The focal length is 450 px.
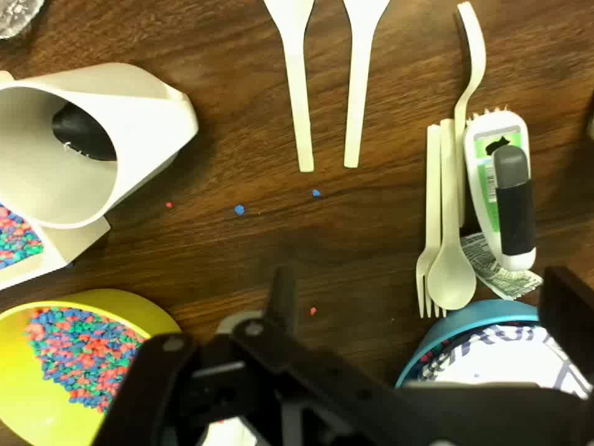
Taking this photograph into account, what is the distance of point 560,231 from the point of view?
32.8 centimetres

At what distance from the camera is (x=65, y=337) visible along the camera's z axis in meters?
0.404

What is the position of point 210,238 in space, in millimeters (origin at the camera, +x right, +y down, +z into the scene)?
(-70, 12, 377)

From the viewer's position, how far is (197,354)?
0.111m

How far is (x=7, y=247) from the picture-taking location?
0.390 meters

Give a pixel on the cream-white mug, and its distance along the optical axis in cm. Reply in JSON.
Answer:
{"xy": [150, 114], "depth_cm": 25.4}

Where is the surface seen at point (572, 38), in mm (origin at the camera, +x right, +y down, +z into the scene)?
(174, -117, 274)

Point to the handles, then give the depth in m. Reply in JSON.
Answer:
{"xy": [299, 100], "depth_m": 0.316}

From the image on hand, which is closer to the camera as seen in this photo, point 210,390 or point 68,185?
point 210,390

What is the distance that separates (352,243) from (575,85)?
0.621ft

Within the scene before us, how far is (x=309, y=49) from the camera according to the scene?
11.90 inches

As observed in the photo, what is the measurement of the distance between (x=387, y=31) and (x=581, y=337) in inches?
8.96

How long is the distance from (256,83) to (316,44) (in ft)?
0.161

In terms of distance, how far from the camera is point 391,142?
320 millimetres

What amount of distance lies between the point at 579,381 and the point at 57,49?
445 millimetres

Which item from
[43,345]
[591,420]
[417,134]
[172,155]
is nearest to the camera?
[591,420]

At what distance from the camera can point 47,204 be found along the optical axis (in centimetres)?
27.9

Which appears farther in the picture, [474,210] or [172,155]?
[474,210]

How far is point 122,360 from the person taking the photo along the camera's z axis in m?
0.421
